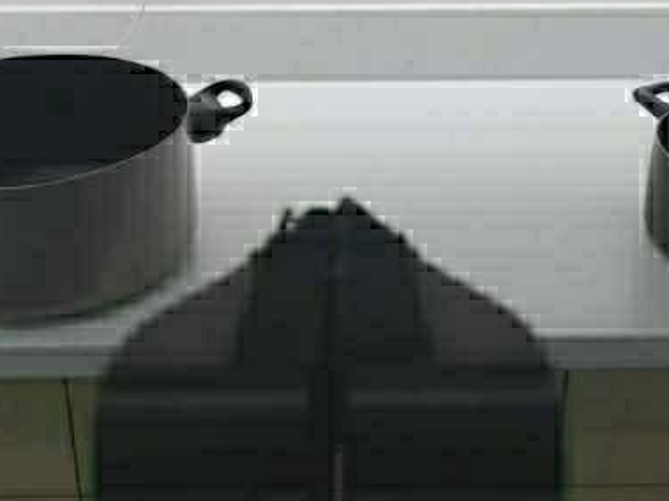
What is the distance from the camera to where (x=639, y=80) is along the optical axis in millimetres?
1259

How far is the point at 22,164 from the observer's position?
998 mm

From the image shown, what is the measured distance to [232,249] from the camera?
96.1 cm

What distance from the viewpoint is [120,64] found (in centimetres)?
98.3

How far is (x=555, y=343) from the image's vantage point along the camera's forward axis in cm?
85.7

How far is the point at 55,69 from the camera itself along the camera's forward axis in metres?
0.98

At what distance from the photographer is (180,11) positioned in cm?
123.3

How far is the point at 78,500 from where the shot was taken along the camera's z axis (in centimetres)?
92.2
